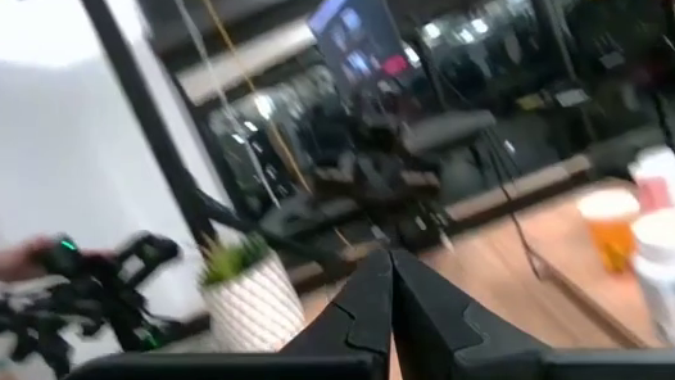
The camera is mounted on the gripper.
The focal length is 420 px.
Farther one, the point at (253, 262) or the point at (248, 129)? Answer: point at (248, 129)
I'd like the distance from the camera to the point at (513, 34). (in feet) Answer: 11.2
I'm checking: the point at (426, 190) further than 1 ft from the camera? (Y/N) Answer: Y.
What distance separates the point at (125, 315) from the camera in feet? Answer: 2.7
How far into the scene is the point at (37, 26), counting from the camera in feet? Answer: 10.1
What's the depth of the point at (193, 55) in this frame in feet? Answer: 11.9
How far are the point at (253, 262) and the point at (513, 34) from each other in feet? Answer: 11.5
